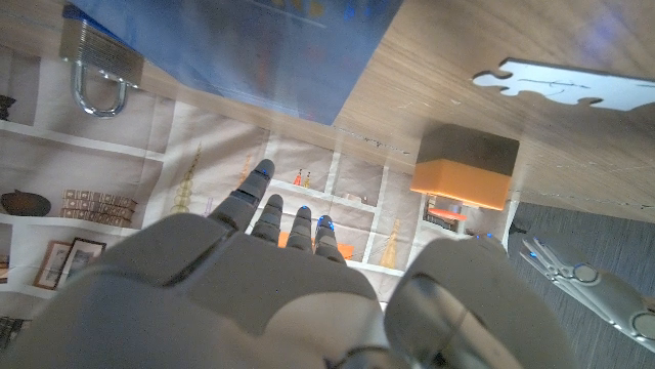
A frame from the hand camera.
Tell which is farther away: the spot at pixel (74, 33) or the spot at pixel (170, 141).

the spot at pixel (170, 141)

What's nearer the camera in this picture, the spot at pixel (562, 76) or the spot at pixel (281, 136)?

the spot at pixel (562, 76)

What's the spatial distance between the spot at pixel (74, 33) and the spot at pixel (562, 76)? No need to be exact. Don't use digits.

thirteen inches

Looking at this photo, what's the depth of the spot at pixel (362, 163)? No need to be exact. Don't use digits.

twenty-seven inches

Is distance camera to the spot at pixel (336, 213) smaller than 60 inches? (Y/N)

Y

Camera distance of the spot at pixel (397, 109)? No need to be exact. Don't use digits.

nine inches

